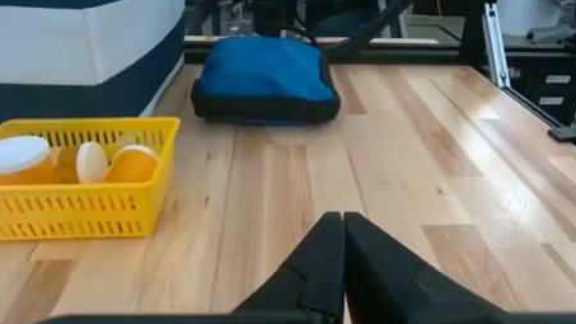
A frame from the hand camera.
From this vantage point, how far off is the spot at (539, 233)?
The camera is 33.9 cm from the spot at (539, 233).
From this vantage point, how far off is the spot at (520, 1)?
The camera is 470.5 cm from the spot at (520, 1).
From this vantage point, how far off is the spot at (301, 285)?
The camera is 6.7 cm from the spot at (301, 285).
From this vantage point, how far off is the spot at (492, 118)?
The camera is 54.1 cm from the spot at (492, 118).
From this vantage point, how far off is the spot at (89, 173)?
The camera is 33.7 cm from the spot at (89, 173).
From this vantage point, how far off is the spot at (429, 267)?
The camera is 7.3 cm from the spot at (429, 267).
